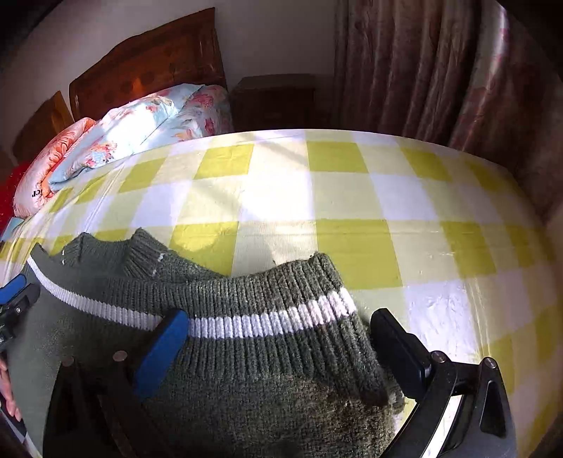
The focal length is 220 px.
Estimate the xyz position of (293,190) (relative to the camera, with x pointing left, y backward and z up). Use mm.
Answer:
(-11, -177, 45)

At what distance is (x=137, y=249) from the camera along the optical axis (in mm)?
123

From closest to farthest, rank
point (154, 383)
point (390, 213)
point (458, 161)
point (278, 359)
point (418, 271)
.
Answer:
point (154, 383)
point (278, 359)
point (418, 271)
point (390, 213)
point (458, 161)

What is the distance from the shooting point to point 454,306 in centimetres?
11.2

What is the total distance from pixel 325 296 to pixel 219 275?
65 mm

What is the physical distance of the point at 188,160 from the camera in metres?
0.217

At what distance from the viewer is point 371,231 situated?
15.0 centimetres

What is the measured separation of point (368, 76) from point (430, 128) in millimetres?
550

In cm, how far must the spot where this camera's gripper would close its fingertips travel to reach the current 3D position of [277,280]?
3.2

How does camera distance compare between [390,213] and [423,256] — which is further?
[390,213]

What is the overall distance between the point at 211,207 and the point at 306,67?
147.5 cm

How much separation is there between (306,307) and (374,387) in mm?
52

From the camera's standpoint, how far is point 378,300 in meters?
0.123

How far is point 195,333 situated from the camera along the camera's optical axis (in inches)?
3.85

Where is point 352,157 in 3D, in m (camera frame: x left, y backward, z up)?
(-0.073, -0.198, 0.089)

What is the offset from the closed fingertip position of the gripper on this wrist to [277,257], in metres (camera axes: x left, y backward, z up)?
(0.003, -0.015, 0.028)

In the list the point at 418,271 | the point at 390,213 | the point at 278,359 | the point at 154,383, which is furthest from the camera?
the point at 390,213

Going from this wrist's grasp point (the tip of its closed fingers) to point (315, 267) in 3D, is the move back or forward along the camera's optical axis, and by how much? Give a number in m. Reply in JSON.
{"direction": "back", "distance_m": 0.026}

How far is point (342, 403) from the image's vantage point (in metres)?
0.076

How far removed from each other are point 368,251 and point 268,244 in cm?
7.0

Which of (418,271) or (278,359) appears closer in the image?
(278,359)

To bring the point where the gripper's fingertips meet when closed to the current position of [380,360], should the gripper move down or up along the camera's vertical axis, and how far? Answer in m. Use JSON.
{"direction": "down", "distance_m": 0.022}

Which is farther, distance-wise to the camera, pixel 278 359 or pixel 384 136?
pixel 384 136

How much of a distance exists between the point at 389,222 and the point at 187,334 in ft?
0.518

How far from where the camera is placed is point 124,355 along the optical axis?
0.199ft

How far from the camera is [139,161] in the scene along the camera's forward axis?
9.24 inches

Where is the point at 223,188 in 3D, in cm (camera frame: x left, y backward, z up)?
(5.1, -18.5, 5.1)
